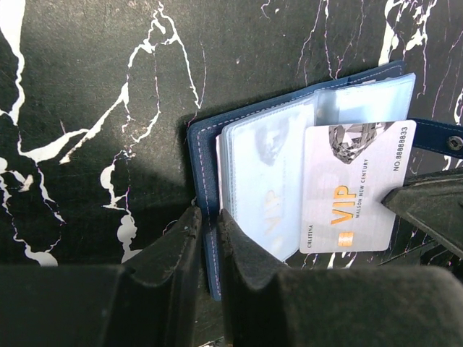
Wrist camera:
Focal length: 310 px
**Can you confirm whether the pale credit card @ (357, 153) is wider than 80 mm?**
Nope

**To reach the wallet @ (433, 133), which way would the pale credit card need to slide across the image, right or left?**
Right

